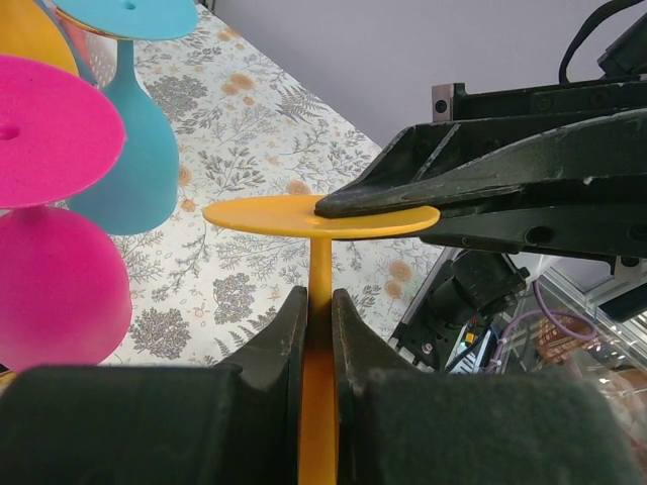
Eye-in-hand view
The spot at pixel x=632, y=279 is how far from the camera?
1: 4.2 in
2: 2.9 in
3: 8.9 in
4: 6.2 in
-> 4
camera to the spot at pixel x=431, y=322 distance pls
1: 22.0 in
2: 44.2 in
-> 1
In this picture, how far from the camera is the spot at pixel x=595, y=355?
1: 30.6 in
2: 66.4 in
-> 1
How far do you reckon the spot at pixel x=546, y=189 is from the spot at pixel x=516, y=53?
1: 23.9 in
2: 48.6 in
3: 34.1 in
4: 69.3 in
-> 1
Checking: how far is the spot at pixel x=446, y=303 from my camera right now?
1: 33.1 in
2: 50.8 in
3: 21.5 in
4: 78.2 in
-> 3
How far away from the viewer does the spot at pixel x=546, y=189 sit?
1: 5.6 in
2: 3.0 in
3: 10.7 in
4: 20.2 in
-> 1
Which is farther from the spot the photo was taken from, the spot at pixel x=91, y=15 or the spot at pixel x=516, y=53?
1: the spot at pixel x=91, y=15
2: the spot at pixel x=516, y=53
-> 2
